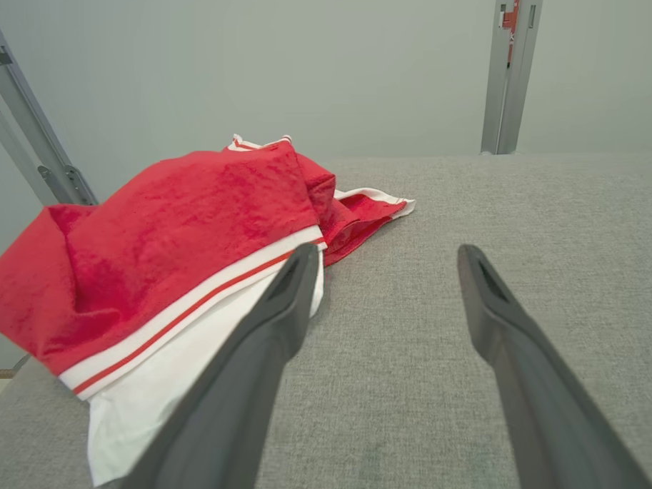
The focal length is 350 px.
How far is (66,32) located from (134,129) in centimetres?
20.8

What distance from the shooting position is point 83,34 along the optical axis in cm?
71.3

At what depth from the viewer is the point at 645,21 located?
1.573 feet

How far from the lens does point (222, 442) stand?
2.38 inches

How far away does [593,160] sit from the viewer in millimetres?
343

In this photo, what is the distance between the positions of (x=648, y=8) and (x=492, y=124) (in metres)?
0.301

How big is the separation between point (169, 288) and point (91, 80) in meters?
0.762

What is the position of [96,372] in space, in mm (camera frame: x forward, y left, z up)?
(200, 121, -68)

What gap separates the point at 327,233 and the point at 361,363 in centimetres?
9.8

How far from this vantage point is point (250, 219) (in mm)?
236

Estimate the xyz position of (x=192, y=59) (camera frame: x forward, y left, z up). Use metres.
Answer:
(0.699, 0.256, 0.359)

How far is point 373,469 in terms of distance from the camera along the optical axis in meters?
0.158

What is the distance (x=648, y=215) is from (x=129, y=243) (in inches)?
15.12

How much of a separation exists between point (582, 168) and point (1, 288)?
0.471 m

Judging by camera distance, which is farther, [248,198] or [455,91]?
[455,91]

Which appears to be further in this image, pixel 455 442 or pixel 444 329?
pixel 444 329

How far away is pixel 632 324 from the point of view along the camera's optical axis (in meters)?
0.178

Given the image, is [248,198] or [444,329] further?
[248,198]

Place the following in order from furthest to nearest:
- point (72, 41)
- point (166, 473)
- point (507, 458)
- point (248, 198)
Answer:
1. point (72, 41)
2. point (248, 198)
3. point (507, 458)
4. point (166, 473)

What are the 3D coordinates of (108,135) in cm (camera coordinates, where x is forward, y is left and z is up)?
(84.3, 48.9, 24.8)

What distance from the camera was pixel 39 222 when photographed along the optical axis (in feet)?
0.772

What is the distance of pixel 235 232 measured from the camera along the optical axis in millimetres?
237

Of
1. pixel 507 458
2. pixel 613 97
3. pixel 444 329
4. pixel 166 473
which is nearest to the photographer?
pixel 166 473
